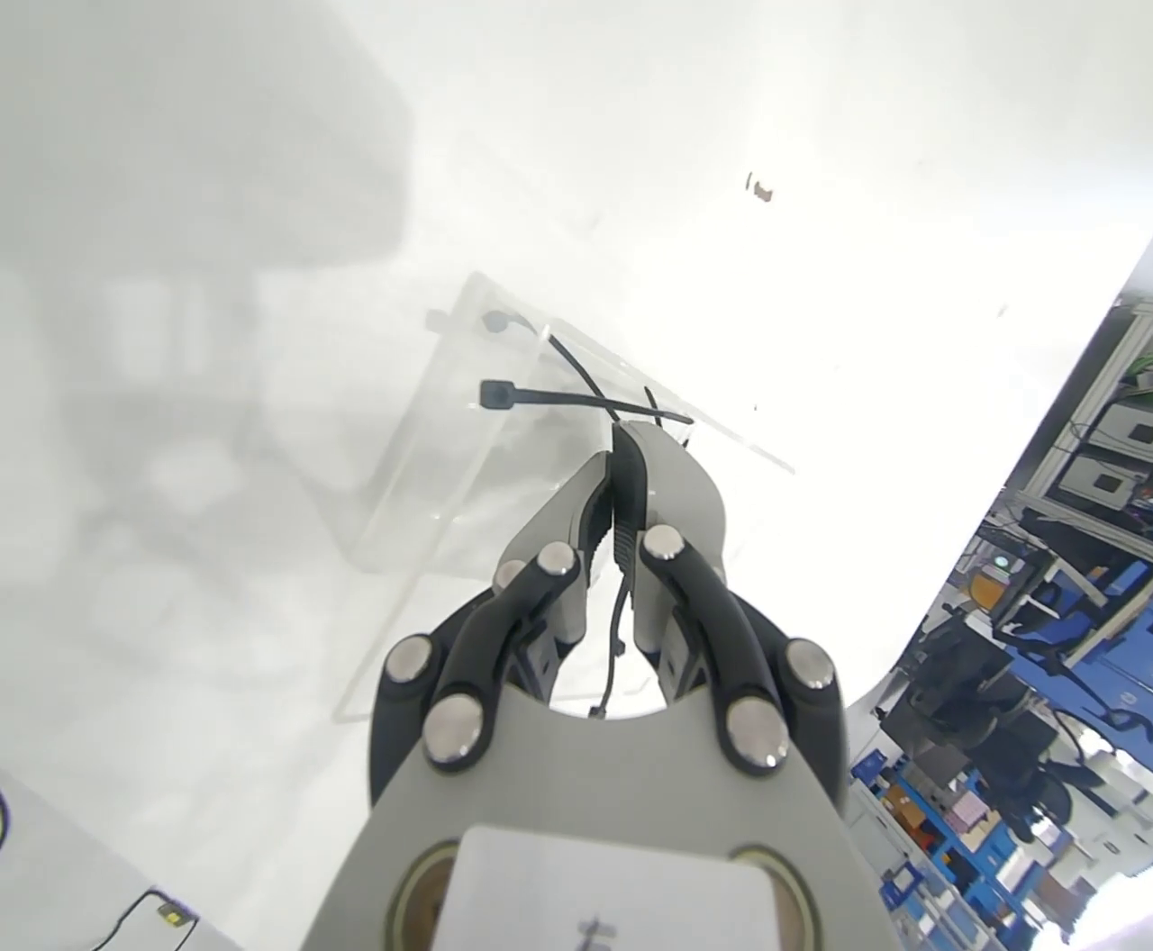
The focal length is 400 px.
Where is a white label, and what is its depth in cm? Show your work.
Pixel: (518, 890)
Endpoints: (449, 888), (771, 888)
Apparent size = 771 - 449 = 322 px
Physical size ≈ 3.4 cm
Distance = focal length · physical size / apparent size = 400 · 3.4 / 322 = 4.2 cm
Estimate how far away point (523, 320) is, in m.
0.106
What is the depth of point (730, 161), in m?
0.113
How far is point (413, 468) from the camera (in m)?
0.110
